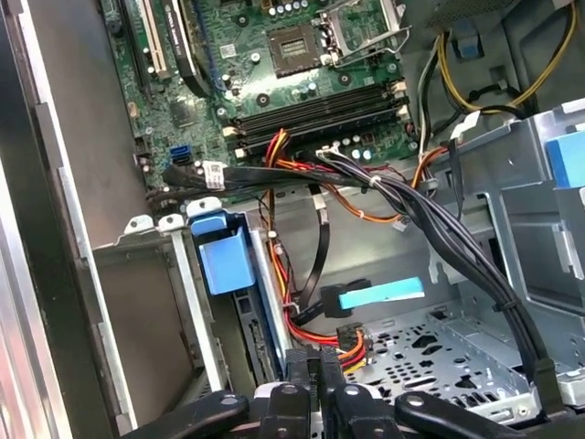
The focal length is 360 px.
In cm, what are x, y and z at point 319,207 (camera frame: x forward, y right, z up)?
(27.6, 2.2, 1.2)

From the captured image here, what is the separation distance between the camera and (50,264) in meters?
0.164

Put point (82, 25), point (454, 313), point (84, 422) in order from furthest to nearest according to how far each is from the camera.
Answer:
point (454, 313)
point (82, 25)
point (84, 422)

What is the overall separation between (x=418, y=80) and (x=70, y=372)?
0.338 m

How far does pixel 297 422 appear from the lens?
0.090m

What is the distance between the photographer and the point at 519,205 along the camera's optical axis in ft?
0.676

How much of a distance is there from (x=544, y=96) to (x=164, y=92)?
12.75 inches

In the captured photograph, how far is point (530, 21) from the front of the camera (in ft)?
0.982

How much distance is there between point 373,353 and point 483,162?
0.165 metres

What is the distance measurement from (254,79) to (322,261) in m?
0.172

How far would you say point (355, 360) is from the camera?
193mm

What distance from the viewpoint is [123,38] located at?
0.321m

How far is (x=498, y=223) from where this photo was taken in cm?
23.1

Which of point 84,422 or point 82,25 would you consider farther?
point 82,25

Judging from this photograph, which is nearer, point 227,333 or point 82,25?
point 227,333

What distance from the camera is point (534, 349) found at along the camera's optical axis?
0.193 m

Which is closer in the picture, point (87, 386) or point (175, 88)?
point (87, 386)

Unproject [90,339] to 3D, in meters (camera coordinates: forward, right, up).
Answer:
(0.166, -0.092, -0.054)

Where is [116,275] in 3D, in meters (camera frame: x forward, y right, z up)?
(0.238, -0.115, -0.035)

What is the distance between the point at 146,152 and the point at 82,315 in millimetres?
184

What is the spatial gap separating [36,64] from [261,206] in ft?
0.520

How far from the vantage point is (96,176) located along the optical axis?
24.0cm

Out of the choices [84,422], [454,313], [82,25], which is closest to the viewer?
[84,422]
